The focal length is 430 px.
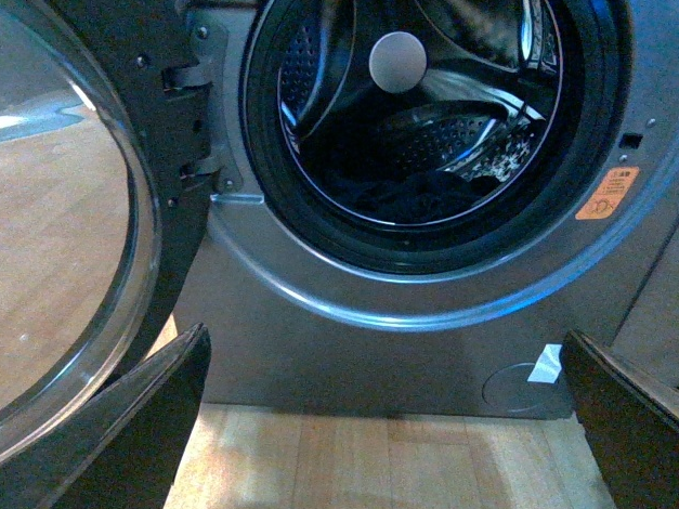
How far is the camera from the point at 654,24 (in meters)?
0.355

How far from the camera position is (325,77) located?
25.76 inches

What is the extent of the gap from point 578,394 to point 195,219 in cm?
39.2

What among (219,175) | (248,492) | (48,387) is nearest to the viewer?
(48,387)

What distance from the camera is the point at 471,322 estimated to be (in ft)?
1.723

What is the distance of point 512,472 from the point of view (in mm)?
614

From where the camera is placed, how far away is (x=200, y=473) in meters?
0.593

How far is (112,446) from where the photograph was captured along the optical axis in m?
0.065

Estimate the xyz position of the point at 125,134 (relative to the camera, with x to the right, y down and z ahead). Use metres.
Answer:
(-0.153, -0.085, 0.308)

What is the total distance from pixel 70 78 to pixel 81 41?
0.083ft

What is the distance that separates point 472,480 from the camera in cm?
60.3

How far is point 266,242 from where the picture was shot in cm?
48.8

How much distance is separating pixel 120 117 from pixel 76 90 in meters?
0.031

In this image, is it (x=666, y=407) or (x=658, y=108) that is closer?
(x=666, y=407)

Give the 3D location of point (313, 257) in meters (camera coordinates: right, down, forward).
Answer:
(-0.030, 0.003, 0.505)

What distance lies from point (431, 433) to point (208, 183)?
498 mm

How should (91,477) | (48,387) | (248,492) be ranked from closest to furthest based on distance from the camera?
(91,477) < (48,387) < (248,492)

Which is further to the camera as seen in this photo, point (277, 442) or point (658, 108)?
point (277, 442)

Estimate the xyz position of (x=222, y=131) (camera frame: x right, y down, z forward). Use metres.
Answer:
(-0.111, -0.117, 0.412)

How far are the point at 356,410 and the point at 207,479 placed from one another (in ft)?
0.738

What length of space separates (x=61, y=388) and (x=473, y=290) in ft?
1.404

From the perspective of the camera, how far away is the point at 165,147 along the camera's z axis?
35.1cm
